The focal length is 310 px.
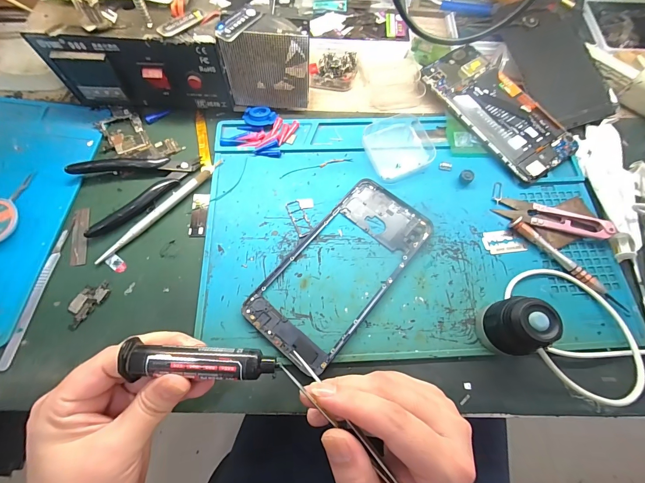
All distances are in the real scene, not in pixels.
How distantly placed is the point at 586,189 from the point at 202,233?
382 millimetres

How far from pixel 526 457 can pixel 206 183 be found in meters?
1.197

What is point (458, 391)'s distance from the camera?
0.243m

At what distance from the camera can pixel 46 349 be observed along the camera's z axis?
0.249 meters

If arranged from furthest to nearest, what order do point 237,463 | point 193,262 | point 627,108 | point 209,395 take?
point 237,463, point 627,108, point 193,262, point 209,395

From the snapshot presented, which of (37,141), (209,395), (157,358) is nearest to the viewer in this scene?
(157,358)

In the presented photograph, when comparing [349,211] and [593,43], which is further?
[593,43]

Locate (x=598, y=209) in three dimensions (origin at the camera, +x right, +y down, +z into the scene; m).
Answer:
(0.266, -0.031, 0.295)

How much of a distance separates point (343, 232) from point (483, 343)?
15.1 centimetres

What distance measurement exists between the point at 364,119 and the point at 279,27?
0.121 metres

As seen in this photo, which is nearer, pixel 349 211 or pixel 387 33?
pixel 349 211

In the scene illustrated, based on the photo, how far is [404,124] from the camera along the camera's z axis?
1.090ft

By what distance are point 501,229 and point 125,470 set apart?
0.338m

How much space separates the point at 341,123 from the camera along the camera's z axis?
1.099 ft

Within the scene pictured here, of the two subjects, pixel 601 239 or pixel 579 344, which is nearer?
pixel 579 344

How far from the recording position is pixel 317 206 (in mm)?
300

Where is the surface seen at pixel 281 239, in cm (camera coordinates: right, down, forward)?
(-3.8, -0.1, 28.7)

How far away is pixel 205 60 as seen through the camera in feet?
0.911

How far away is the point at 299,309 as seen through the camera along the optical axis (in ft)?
0.862

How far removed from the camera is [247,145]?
0.321 m

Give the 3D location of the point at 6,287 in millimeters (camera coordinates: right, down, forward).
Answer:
(-269, 39, 262)

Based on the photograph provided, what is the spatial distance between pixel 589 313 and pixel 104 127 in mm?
500

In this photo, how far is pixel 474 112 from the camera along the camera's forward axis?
324 mm
